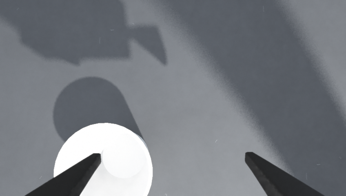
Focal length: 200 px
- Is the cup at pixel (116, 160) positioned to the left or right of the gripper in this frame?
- left
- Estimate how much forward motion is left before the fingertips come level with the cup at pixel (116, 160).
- 10.7 centimetres
